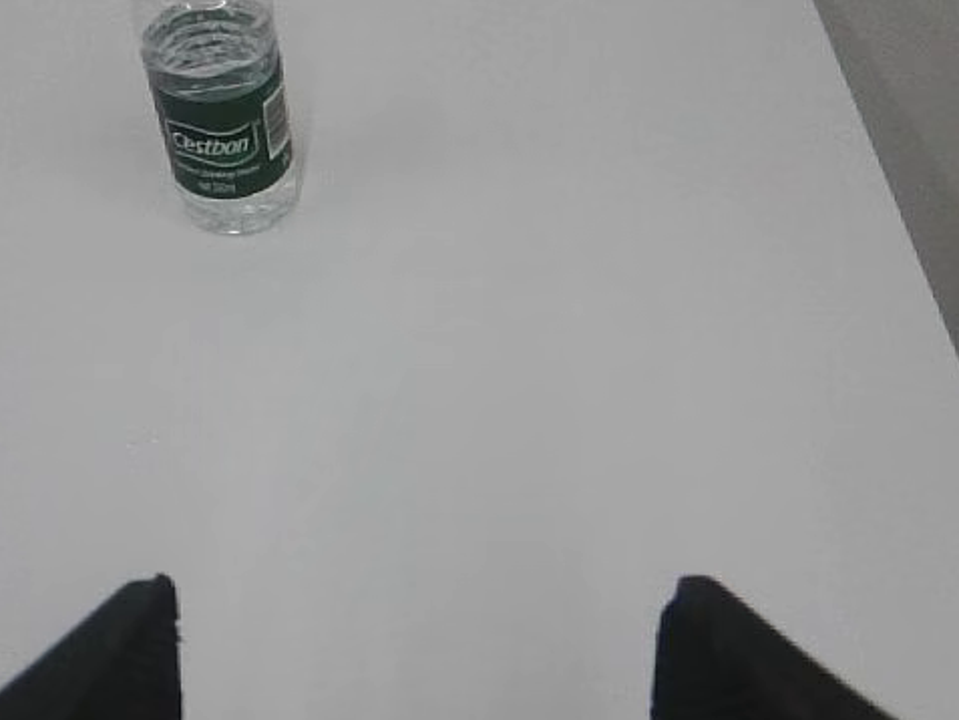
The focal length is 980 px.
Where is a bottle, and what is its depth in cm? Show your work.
Position in the image: (218, 111)
Opposite edges: (154, 104), (285, 78)
Span in pixels = √((285 - 154)² + (104 - 78)²) = 134 px
Actual span ≈ 5.6 cm
Distance from the camera = focal length × actual span / span in pixels = 980 × 5.6 / 134 = 41.0 cm
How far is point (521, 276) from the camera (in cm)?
44.9
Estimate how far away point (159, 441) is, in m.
0.396
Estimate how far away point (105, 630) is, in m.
0.100
